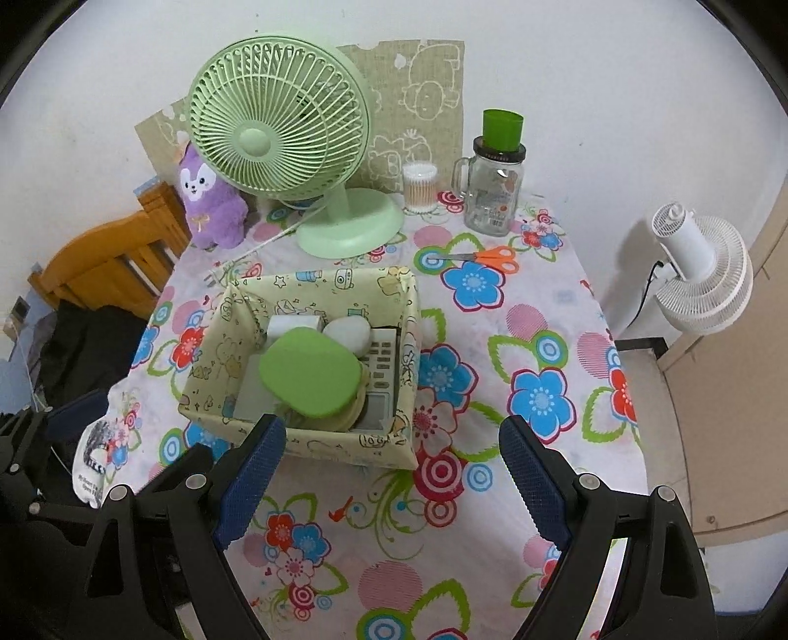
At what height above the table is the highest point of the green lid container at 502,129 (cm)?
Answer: 18.5
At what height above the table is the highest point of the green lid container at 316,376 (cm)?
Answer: 6.9
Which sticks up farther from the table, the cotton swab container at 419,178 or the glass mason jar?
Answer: glass mason jar
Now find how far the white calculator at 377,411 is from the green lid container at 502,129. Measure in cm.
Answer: 35.1
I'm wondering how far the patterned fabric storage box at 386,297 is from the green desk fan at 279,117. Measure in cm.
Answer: 20.2
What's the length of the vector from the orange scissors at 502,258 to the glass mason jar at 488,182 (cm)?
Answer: 10.8
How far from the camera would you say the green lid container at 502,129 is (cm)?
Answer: 28.5
